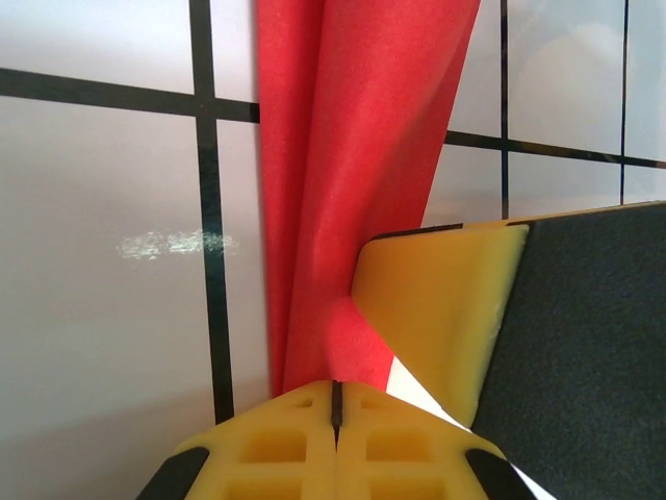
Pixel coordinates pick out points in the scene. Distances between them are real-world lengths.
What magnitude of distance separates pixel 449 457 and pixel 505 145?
107 mm

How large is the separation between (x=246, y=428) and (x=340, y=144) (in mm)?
57

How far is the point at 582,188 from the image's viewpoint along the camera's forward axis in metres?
0.169

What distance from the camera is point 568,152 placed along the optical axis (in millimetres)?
161

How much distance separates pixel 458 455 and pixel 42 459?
0.065 metres

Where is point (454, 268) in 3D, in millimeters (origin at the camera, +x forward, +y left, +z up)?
(72, -21, -3)

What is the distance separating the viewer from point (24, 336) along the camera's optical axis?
6.3cm

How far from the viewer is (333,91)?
0.273 ft

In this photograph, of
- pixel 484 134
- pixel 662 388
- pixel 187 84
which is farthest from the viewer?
pixel 484 134

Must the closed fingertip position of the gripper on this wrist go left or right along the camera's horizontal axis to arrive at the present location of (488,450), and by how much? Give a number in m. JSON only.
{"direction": "right", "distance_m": 0.023}

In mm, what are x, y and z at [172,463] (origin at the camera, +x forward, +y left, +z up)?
(61, 24, -31)

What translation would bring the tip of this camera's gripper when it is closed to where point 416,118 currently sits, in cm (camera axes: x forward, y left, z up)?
(0.4, -1.9, 6.6)

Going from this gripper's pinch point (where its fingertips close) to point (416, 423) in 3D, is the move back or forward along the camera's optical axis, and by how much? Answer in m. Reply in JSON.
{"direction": "back", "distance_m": 0.022}

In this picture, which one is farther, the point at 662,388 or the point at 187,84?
the point at 187,84

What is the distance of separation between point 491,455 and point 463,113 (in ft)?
0.312

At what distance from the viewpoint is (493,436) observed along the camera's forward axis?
6.6cm

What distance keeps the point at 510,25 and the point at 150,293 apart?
0.450ft

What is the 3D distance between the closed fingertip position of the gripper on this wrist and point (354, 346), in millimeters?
13

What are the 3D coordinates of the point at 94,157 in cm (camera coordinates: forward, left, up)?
(6.7, 3.9, 1.5)

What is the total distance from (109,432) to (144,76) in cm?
6.2

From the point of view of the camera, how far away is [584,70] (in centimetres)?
16.6

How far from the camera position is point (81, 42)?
0.213 feet

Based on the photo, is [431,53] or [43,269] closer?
[43,269]

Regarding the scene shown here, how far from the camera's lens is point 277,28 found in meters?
0.083

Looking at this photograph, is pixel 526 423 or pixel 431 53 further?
pixel 431 53

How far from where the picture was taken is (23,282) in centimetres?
6.2

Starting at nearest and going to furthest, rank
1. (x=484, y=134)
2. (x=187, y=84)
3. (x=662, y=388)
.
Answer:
(x=662, y=388), (x=187, y=84), (x=484, y=134)
